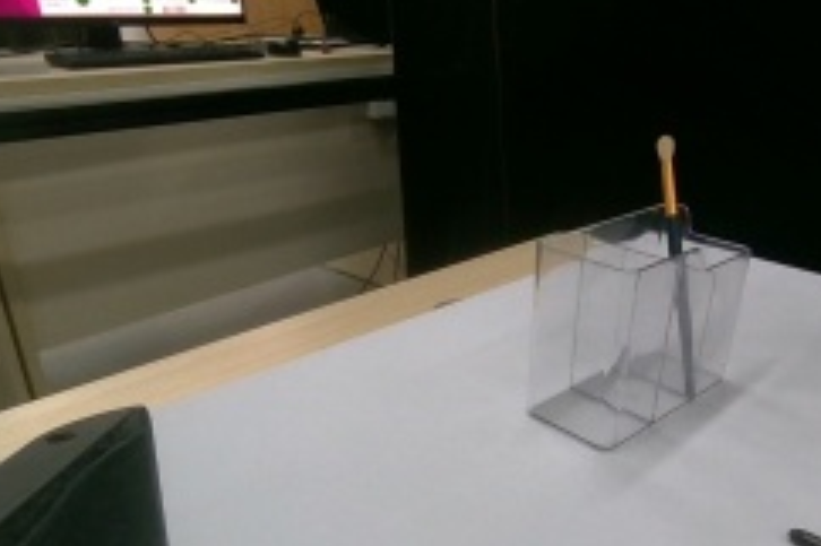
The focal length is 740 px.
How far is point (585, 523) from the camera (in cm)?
33.7
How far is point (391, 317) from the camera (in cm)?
59.1
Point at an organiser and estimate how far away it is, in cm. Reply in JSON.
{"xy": [639, 323], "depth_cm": 36.0}
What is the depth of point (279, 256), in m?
1.79
